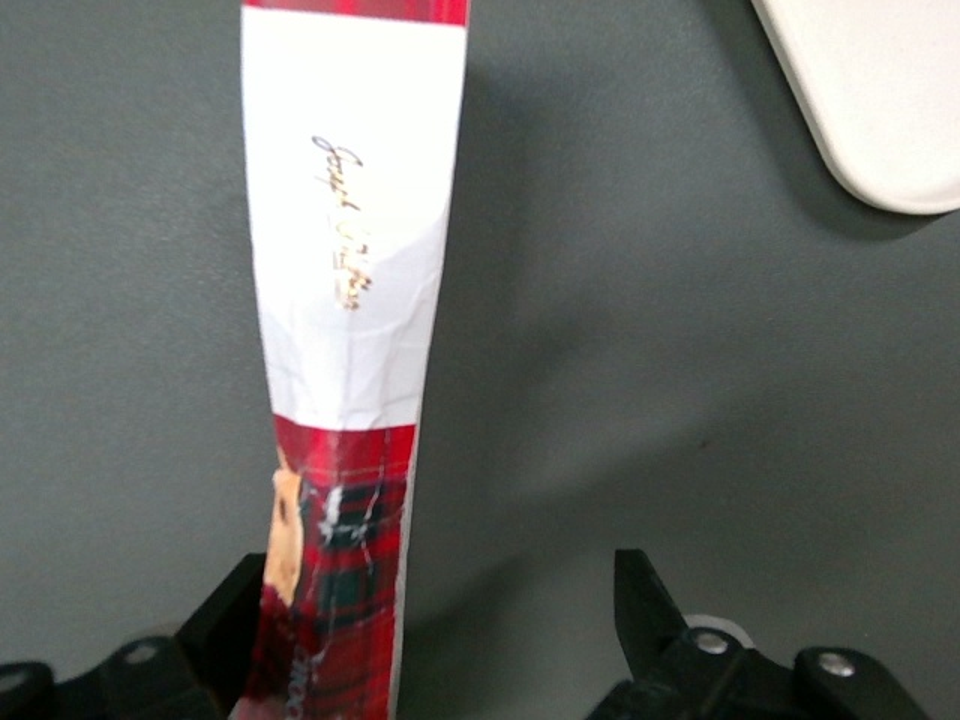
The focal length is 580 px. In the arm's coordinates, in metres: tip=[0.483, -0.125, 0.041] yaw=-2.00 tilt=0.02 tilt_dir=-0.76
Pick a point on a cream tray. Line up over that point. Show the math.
Cream tray: pixel (884, 90)
Going straight down, the gripper lands at: (447, 503)
Offset right in the image ≈ 0.138 m
Offset up in the image ≈ 0.134 m
Image right, in the arm's axes = (cos(yaw), sin(yaw)) = (cos(-2.00), sin(-2.00)) = (-0.416, -0.909)
Image up, in the arm's axes = (-sin(yaw), cos(yaw)) = (0.909, -0.416)
Move = offset right × image right + offset up × image up = 0.138 × (-0.416, -0.909) + 0.134 × (0.909, -0.416) = (0.064, -0.181) m
Goal = tip + move = (0.483, -0.125) + (0.064, -0.181) = (0.547, -0.306) m
Distance to move = √(0.064² + (-0.181)²) = 0.192 m
Already lined up (within 0.02 m)? 0.192 ≥ 0.02, so no
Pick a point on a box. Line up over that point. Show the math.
Box: pixel (354, 300)
Going straight down, the gripper lands at: (447, 503)
Offset right in the image ≈ -0.011 m
Offset up in the image ≈ 0.073 m
Image right, in the arm's axes = (cos(yaw), sin(yaw)) = (cos(-2.00), sin(-2.00)) = (-0.416, -0.909)
Image up, in the arm's axes = (-sin(yaw), cos(yaw)) = (0.909, -0.416)
Move = offset right × image right + offset up × image up = -0.011 × (-0.416, -0.909) + 0.073 × (0.909, -0.416) = (0.071, -0.020) m
Goal = tip + move = (0.483, -0.125) + (0.071, -0.020) = (0.554, -0.145) m
Distance to move = √(0.071² + (-0.020)²) = 0.074 m
Already lined up (within 0.02 m)? 0.074 ≥ 0.02, so no
